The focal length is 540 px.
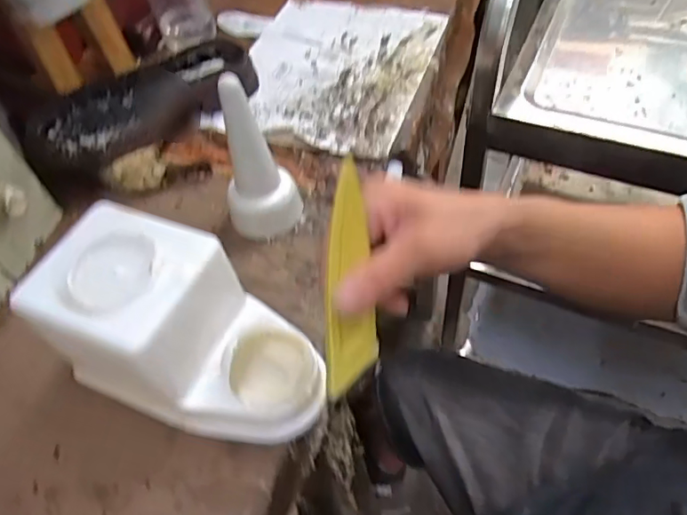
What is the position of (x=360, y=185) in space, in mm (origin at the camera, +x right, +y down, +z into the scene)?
(10, -40, 295)

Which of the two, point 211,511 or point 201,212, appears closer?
point 211,511

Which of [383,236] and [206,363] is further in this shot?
[206,363]

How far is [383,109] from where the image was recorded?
1.989ft

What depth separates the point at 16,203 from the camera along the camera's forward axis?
493 millimetres

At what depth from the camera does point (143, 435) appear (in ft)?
1.372

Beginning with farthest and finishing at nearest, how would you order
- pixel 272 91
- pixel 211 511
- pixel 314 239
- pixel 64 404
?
1. pixel 272 91
2. pixel 314 239
3. pixel 64 404
4. pixel 211 511

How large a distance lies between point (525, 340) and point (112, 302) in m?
0.805

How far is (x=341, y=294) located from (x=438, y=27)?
1.787 ft

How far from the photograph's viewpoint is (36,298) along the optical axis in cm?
36.0

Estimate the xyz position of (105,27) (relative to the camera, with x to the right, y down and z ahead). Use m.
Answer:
(-0.262, -0.253, 0.604)

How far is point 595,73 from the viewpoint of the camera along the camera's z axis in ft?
1.912

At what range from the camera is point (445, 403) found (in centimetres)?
58.9

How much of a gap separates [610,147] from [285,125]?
34.4 cm

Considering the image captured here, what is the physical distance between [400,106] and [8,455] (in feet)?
1.617

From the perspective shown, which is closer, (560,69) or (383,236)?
(383,236)

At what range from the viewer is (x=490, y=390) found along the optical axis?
58.1cm

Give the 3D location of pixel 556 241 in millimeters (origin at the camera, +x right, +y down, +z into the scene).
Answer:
(144, -11, 355)

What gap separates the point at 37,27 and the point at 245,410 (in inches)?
16.83

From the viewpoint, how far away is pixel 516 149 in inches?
22.61

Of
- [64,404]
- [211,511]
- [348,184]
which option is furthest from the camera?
[64,404]

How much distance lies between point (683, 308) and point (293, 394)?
28.7cm

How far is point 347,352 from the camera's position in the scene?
0.996 ft
